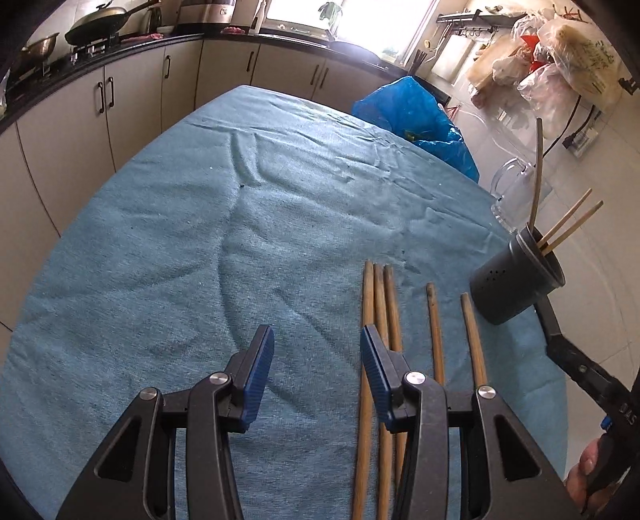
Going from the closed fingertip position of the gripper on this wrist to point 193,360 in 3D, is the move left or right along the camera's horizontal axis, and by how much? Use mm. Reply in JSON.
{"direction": "left", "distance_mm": 72}

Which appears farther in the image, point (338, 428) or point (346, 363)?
point (346, 363)

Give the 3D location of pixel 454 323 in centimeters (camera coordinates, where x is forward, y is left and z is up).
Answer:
(20.8, -13.2, -5.5)

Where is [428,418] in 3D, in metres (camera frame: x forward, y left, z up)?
(0.056, -0.032, -0.044)

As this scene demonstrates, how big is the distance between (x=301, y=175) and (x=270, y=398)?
217 mm

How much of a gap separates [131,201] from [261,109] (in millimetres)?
271

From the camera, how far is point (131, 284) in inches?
5.10

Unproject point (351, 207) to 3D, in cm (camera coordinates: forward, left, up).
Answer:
(24.9, -3.5, 6.3)

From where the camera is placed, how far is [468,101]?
0.828 meters

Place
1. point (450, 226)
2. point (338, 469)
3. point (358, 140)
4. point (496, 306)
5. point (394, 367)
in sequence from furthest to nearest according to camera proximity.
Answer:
1. point (358, 140)
2. point (450, 226)
3. point (496, 306)
4. point (338, 469)
5. point (394, 367)

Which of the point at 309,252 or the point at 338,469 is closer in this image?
the point at 338,469

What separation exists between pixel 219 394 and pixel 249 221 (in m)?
0.149

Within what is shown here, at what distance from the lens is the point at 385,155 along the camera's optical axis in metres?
0.362

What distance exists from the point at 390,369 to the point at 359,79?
141.9 cm

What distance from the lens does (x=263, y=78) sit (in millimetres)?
1044

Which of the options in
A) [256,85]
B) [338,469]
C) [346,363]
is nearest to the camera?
[338,469]

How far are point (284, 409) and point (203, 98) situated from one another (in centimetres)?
166.7

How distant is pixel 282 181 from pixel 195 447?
0.233 meters

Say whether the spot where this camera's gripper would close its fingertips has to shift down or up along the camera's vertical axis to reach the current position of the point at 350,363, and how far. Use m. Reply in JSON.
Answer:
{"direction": "down", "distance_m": 0.030}

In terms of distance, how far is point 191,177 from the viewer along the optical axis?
0.200 meters

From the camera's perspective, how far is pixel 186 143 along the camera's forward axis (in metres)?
0.227

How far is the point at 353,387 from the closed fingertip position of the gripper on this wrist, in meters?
0.052

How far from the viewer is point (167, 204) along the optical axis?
0.174 meters

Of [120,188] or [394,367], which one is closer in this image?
[394,367]

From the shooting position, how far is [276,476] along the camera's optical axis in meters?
0.099

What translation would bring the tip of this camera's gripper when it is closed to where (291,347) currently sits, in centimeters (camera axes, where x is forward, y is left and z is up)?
(1.8, 1.7, -1.6)

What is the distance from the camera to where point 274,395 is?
12.8 centimetres
